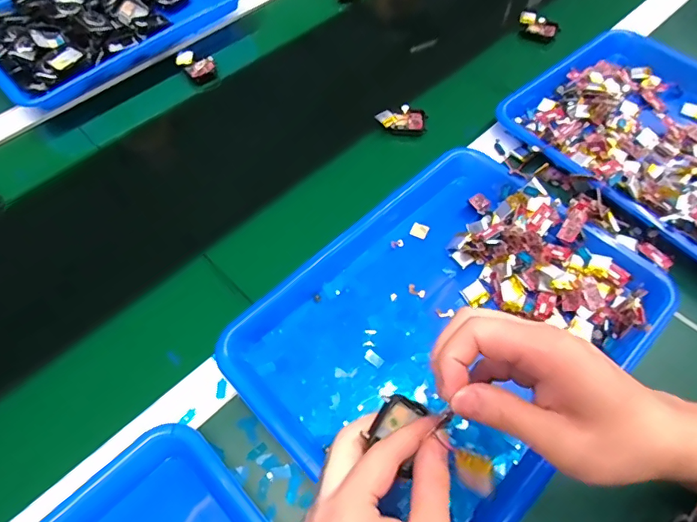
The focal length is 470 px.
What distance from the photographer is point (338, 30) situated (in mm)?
1273

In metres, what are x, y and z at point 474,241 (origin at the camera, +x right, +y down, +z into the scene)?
(0.117, -0.018, 0.435)

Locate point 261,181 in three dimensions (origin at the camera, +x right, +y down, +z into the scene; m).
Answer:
(-0.236, -0.214, 1.265)

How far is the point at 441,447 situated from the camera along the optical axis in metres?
0.251

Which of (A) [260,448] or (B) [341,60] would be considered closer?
(A) [260,448]

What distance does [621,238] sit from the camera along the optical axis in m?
0.449

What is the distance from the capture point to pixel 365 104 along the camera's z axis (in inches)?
56.73

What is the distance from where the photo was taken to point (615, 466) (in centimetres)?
22.4

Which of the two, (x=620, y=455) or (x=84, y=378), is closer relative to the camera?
(x=620, y=455)

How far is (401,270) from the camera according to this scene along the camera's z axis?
44.1cm

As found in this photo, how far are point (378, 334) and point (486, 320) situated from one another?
17.0cm

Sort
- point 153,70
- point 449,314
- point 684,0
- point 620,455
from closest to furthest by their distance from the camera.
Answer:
point 620,455 → point 449,314 → point 153,70 → point 684,0

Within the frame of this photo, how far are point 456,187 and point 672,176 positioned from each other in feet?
0.710

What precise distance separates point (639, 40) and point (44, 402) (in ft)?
3.558

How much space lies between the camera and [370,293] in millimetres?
428

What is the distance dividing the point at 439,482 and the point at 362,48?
129.8cm

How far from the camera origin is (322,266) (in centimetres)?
43.6

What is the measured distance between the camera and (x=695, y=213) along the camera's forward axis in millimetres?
441

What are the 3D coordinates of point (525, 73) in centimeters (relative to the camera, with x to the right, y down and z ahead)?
(25.6, -27.1, 67.9)

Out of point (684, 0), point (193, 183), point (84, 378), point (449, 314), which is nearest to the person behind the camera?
point (449, 314)

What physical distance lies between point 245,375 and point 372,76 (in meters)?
1.209

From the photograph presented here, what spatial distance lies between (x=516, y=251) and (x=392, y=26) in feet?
3.521

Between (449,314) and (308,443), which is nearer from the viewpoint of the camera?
(308,443)
